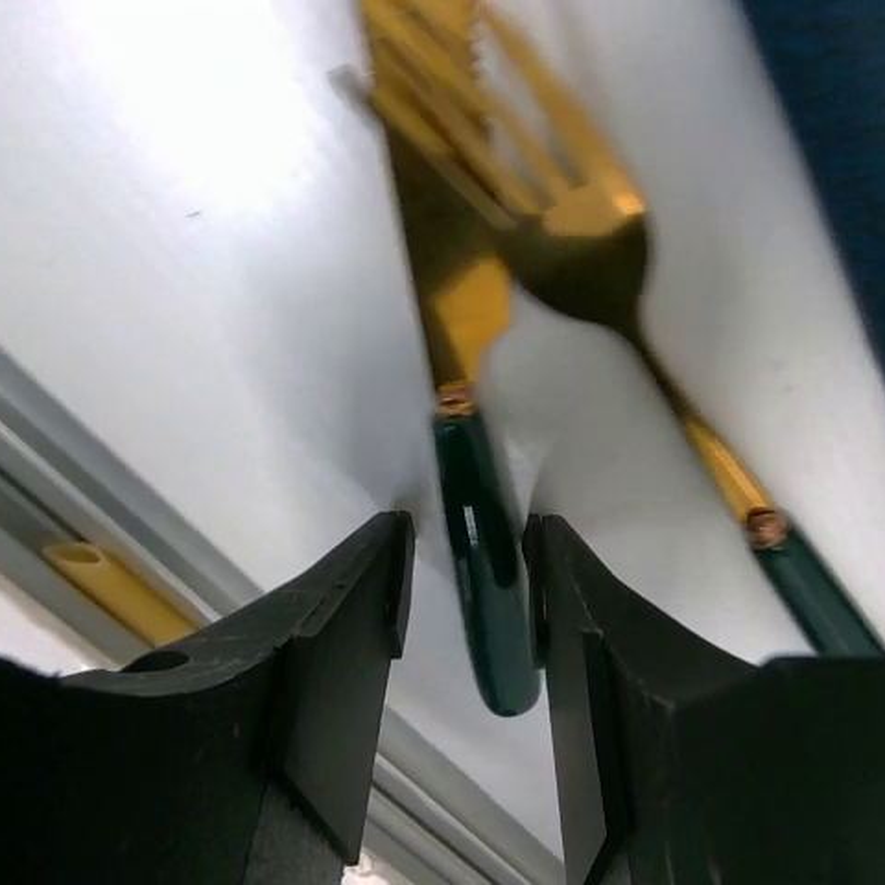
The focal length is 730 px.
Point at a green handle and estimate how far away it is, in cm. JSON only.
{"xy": [483, 554], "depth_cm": 14.4}
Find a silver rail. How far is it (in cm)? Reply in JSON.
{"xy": [0, 424], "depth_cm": 14.5}
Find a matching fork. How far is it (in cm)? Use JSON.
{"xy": [581, 259], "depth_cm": 11.5}
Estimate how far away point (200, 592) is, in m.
0.168
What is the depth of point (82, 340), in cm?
13.3
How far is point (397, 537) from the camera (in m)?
0.141
